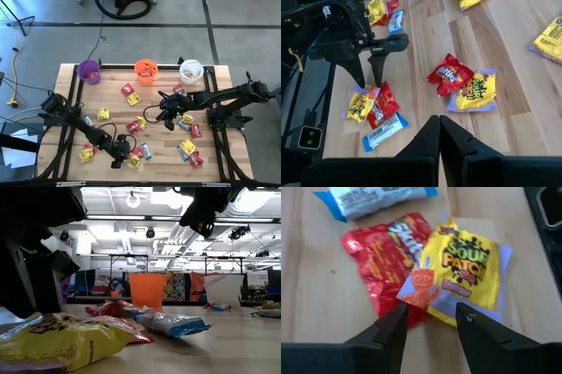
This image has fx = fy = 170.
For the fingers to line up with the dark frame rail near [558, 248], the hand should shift 13 centimeters right.
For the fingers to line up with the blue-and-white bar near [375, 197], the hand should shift 4 centimeters left.
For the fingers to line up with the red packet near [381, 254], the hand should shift 4 centimeters left.
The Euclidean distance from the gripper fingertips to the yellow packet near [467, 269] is 4 centimeters.
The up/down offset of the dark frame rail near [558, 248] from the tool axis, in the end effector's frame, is 3 centimeters up.
